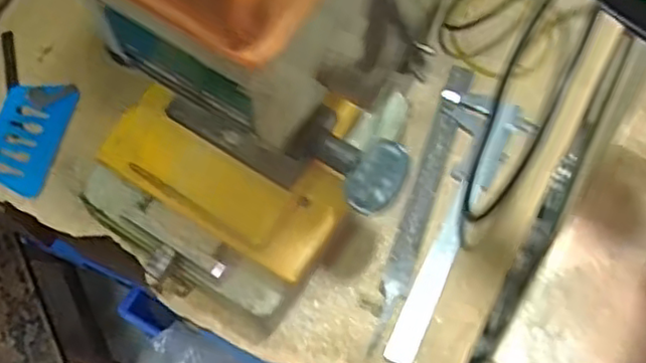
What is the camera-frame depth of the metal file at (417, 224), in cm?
52.9
